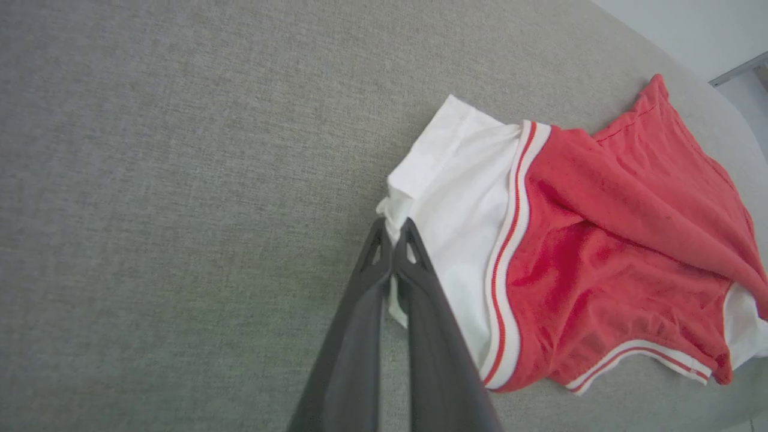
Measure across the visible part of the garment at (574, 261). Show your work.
Physical size ≈ 16.1 cm
Endpoints: (561, 129), (588, 387)
Size in the image = sqrt((588 - 561)^2 + (387 - 129)^2) = 259 px
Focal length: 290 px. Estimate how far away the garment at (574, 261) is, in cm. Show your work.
Distance from the camera = focal length * physical size / size in the image = 290 * 16.1 / 259 = 18.0 cm
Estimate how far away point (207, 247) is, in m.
0.122
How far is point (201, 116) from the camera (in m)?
0.133
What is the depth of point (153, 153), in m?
0.123
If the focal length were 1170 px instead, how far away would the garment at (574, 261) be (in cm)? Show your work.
Distance from the camera = focal length * physical size / size in the image = 1170 * 16.1 / 259 = 72.7 cm
